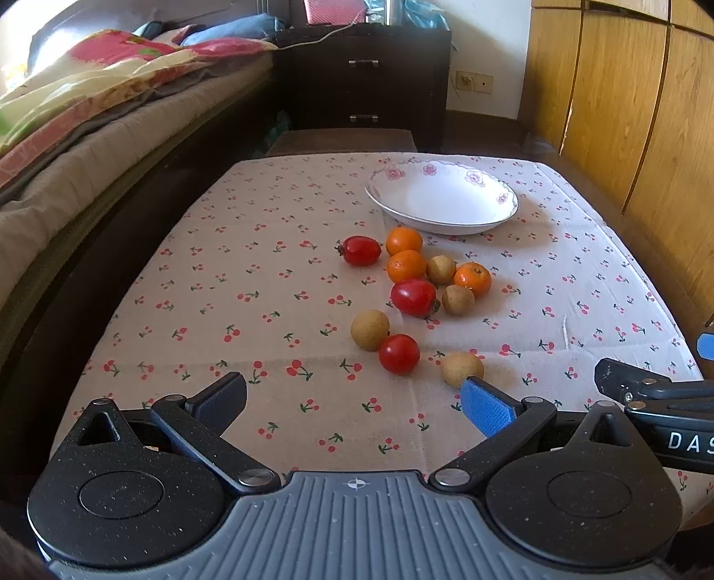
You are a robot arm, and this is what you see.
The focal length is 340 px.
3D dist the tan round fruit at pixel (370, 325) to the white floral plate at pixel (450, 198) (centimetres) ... 24.9
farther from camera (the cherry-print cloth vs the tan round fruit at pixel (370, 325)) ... cherry-print cloth
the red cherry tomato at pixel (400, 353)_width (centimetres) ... 2.7
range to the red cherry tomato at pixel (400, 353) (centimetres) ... 21.5
